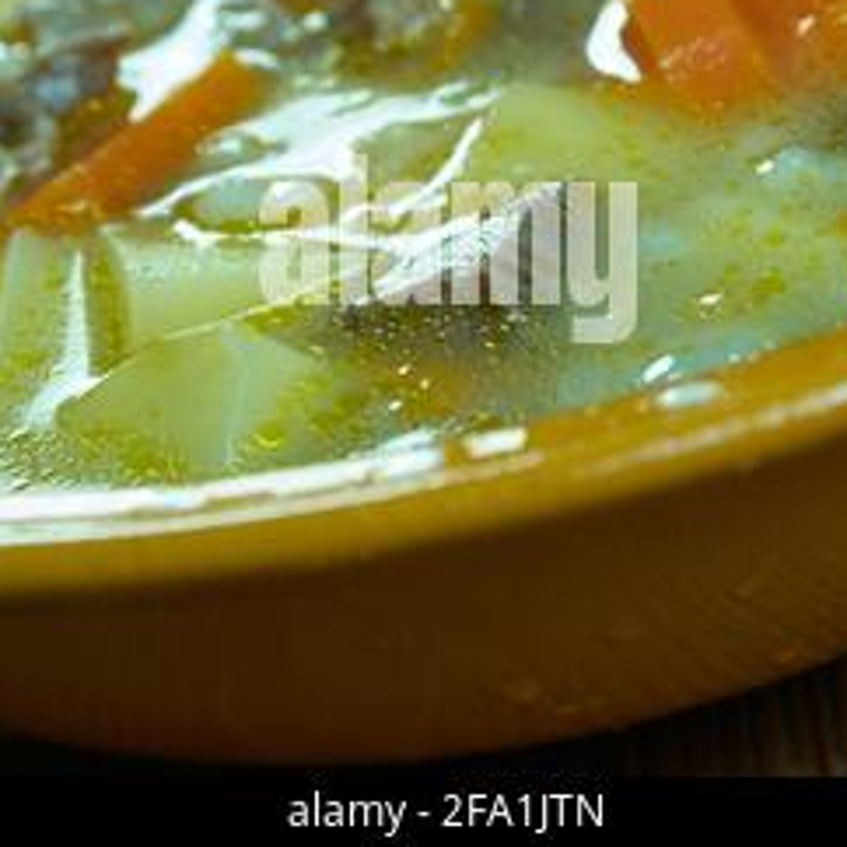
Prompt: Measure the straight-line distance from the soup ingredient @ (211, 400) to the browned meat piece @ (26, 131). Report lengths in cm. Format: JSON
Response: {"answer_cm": 5.5}

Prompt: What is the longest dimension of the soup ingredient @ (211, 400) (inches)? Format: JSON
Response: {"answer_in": 0.9}

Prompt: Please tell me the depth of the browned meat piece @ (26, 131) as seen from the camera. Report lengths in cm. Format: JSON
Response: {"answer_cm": 30.8}

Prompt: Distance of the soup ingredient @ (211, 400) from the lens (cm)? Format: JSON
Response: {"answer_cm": 26.4}

